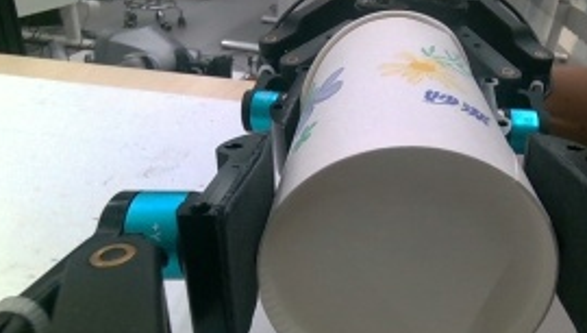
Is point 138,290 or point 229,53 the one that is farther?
point 229,53

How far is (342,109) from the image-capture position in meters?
0.090

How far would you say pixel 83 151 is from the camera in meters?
0.412

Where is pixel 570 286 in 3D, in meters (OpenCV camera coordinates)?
(0.048, 0.021, 0.077)

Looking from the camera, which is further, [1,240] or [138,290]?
[1,240]

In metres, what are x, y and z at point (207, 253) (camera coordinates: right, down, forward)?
(-0.013, 0.013, 0.074)

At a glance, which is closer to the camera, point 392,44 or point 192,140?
point 392,44

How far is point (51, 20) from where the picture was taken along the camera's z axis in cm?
277.1

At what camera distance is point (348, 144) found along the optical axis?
0.248 ft

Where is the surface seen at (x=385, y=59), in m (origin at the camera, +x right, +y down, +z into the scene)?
(0.022, -0.025, 0.110)

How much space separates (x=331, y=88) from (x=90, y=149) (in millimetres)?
356

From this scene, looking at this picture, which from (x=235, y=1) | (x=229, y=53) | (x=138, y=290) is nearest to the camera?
(x=138, y=290)

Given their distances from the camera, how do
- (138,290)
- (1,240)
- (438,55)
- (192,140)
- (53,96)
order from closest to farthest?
(138,290) → (438,55) → (1,240) → (192,140) → (53,96)

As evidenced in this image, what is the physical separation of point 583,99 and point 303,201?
306 mm

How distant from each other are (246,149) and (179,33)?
3154 millimetres

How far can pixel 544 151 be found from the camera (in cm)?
9.0

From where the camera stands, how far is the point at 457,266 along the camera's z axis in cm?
7.7

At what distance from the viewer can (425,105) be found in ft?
0.273

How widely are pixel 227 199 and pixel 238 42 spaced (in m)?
2.922

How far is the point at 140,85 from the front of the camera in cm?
58.1

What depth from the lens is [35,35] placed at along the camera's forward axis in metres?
2.647

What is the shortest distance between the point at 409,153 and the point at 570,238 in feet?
0.113

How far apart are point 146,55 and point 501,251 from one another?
1.997 m
